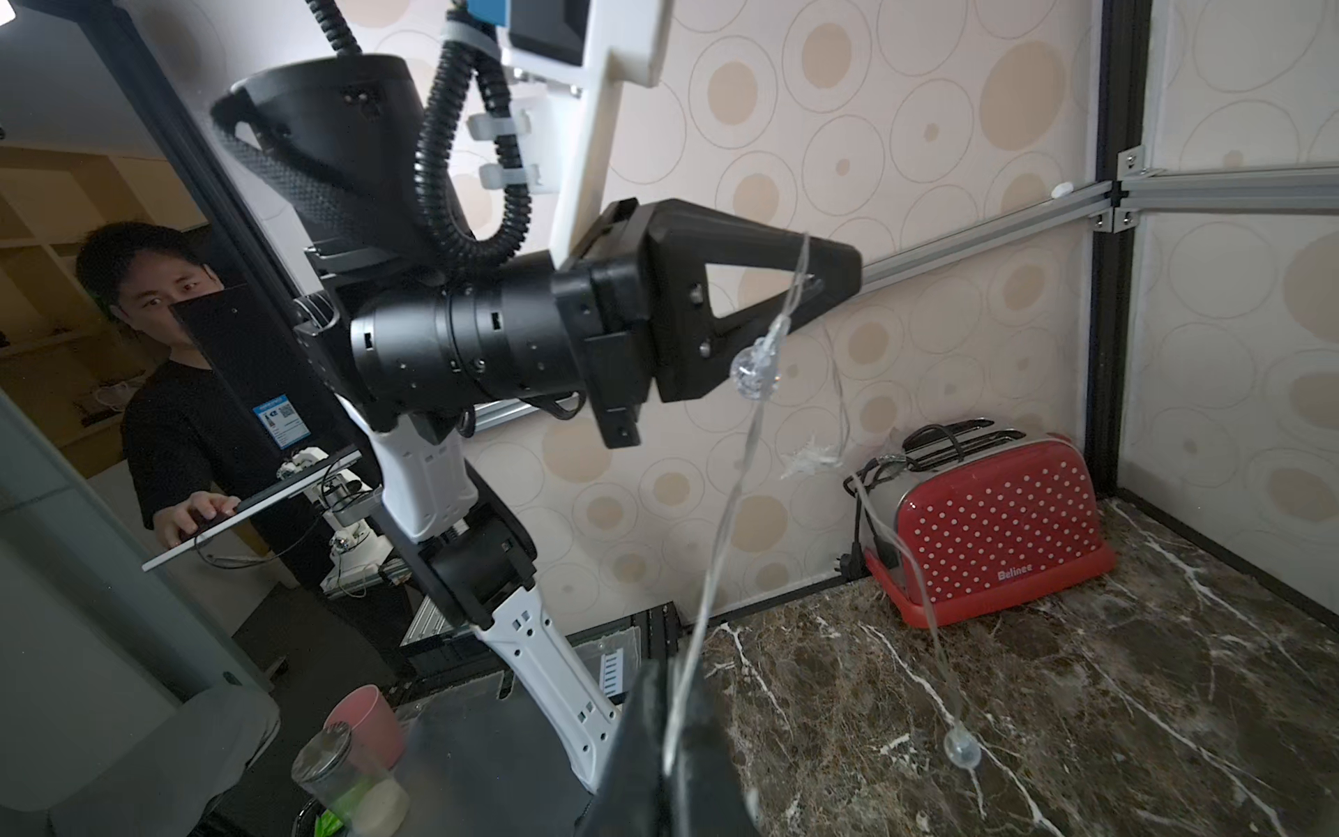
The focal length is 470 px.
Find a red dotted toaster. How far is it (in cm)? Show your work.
Position in the image: (983, 489)
Endpoints: (901, 538), (1088, 477)
Size in pixels = sqrt((1088 - 901)^2 + (538 - 477)^2) = 197 px
Actual size: about 23.7 cm
Depth = focal length * actual size / size in pixels = 470 * 23.7 / 197 = 56.5 cm
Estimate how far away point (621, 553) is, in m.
0.770
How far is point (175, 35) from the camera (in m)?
0.477
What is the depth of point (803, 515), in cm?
76.9
